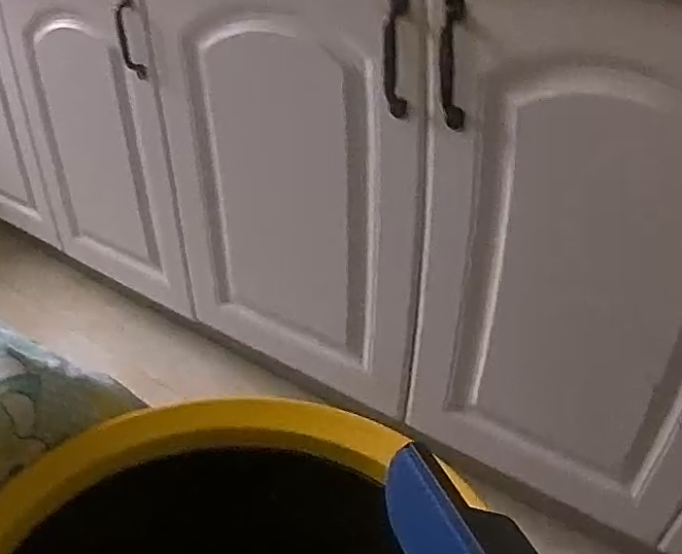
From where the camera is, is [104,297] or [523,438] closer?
[523,438]

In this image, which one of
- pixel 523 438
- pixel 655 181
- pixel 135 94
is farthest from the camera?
pixel 135 94

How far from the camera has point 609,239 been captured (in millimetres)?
555

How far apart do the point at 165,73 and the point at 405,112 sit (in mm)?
354

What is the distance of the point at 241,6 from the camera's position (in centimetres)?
65.8

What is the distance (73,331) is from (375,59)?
853 mm

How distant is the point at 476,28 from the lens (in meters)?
0.53

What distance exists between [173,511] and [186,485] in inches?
0.83

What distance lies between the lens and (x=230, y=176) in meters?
0.82

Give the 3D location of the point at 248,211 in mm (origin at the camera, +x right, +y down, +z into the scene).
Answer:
(-121, -87, 832)

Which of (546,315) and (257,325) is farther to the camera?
(257,325)

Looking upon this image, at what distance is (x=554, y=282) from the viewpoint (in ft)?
2.02

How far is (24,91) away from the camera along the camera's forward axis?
101.1 cm

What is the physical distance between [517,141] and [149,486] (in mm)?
433

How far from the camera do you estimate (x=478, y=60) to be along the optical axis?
0.54 m

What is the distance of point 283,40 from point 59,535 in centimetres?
54.5

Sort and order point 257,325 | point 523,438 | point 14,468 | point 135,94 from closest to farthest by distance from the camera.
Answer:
point 14,468
point 523,438
point 135,94
point 257,325

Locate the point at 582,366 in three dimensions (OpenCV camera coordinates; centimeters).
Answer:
(26.3, 9.1, 63.9)

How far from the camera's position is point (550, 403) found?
68.8 cm

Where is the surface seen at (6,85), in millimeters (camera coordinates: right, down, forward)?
(-615, -373, 1038)

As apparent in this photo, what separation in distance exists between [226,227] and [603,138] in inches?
21.28

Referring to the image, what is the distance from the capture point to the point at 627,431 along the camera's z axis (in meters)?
0.64
